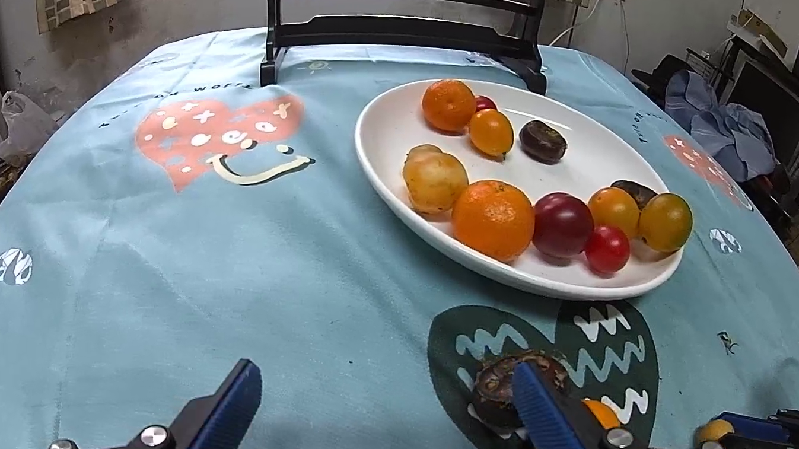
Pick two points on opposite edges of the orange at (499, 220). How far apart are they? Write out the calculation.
Physical size ≈ 4.4 cm
Endpoints: (457, 199), (532, 237)
Size in pixels = sqrt((532 - 457)^2 + (237 - 199)^2) = 84 px
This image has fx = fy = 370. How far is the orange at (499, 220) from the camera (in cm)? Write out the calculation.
Distance from the camera = focal length * physical size / size in pixels = 370 * 4.4 / 84 = 19.4 cm
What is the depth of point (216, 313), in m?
0.168
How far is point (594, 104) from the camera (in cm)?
40.4
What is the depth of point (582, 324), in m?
0.184
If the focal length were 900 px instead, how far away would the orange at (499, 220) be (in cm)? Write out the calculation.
Distance from the camera = focal length * physical size / size in pixels = 900 * 4.4 / 84 = 47.1 cm
